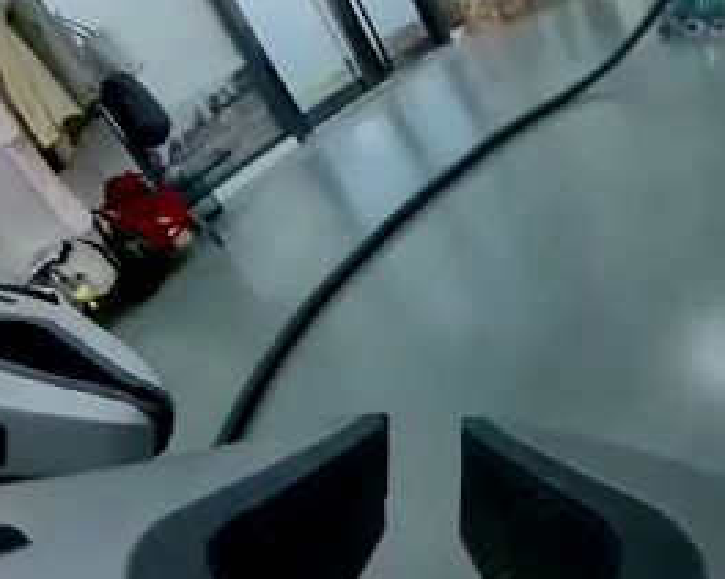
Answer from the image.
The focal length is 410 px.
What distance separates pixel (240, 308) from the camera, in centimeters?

~132.7 cm

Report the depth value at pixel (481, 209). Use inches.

~40.4 in

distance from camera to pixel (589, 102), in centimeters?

~115.0 cm

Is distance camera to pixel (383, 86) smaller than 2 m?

No

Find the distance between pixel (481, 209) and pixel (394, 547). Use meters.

~0.791 m

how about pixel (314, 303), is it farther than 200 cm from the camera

No

